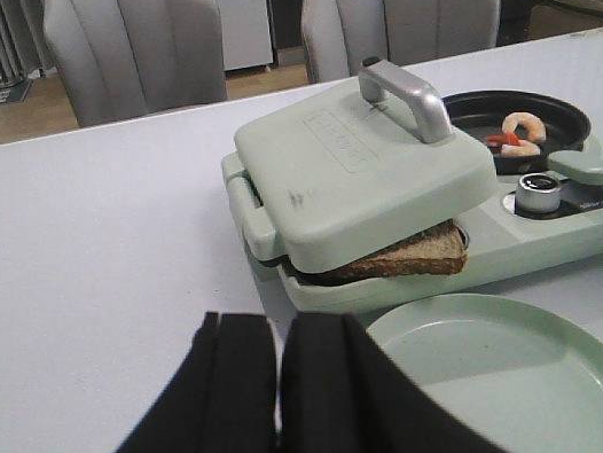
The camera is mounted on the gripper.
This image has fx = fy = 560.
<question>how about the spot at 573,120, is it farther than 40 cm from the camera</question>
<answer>yep</answer>
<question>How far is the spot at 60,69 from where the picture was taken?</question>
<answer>~148.1 cm</answer>
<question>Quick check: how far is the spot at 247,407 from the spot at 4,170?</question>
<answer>~79.4 cm</answer>
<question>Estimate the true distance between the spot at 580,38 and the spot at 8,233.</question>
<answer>~96.4 cm</answer>
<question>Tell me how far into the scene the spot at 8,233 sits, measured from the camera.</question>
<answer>~62.4 cm</answer>
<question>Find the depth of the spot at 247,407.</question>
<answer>~8.5 cm</answer>
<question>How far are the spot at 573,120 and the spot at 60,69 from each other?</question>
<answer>~132.6 cm</answer>
